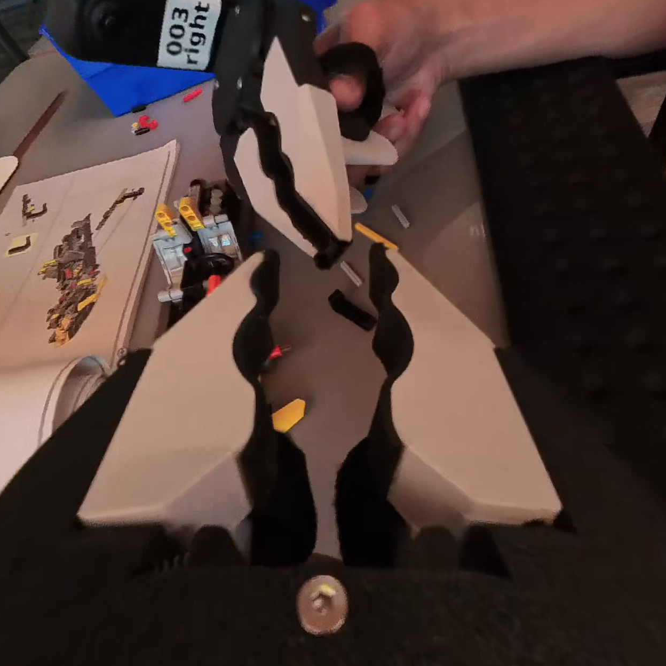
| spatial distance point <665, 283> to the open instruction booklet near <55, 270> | 423 mm |
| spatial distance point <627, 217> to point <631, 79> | 1445 mm |
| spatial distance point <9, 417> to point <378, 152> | 242 mm |
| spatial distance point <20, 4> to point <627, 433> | 5550 mm |
